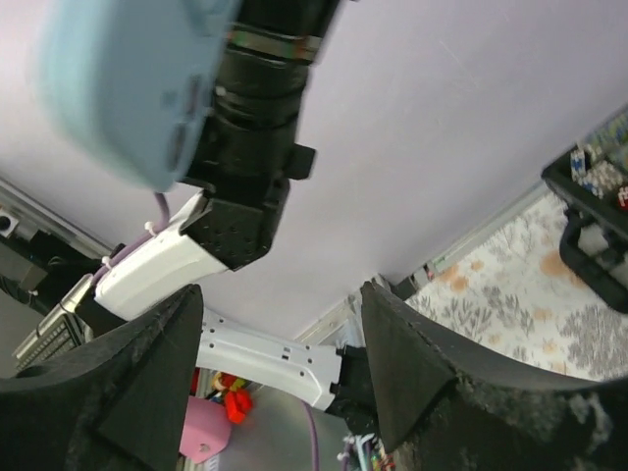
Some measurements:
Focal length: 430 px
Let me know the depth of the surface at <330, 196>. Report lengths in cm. I'd estimate 73.9 centimetres.
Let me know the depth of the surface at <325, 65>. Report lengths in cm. I'd estimate 62.7 centimetres.
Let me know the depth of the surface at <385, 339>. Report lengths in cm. I'd estimate 11.6 centimetres.
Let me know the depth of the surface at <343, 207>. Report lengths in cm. I'd estimate 75.2 centimetres.
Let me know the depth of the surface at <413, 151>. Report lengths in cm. I'd estimate 71.2 centimetres.
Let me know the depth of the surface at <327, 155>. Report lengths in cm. I'd estimate 70.0 centimetres.
